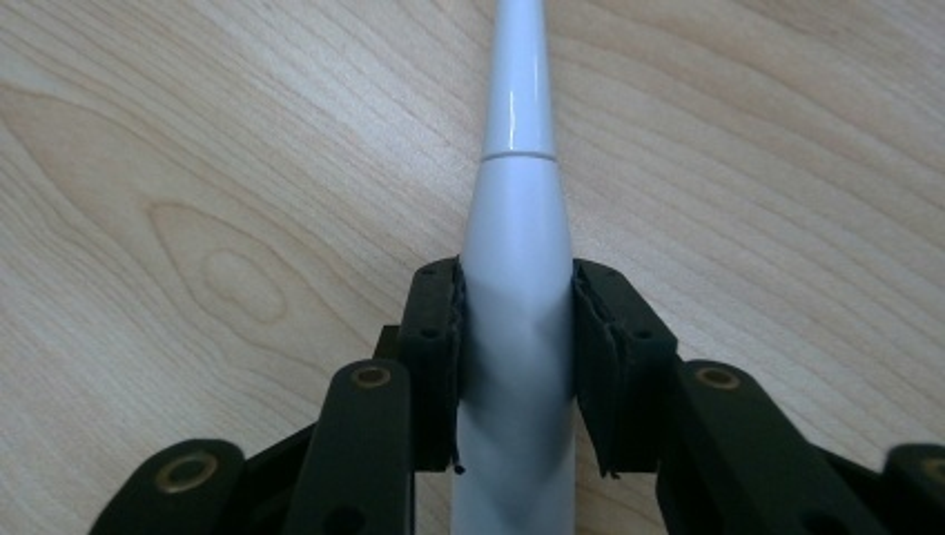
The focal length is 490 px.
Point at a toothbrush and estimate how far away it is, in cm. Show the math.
Location: (513, 277)
Opposite edges: (462, 267), (571, 267)
Size in the image = 571 - 462 = 109 px
Physical size ≈ 2.1 cm
Depth = focal length · physical size / size in the image = 490 · 2.1 / 109 = 9.4 cm
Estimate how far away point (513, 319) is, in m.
0.09
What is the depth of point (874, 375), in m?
0.11
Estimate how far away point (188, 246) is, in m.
0.12
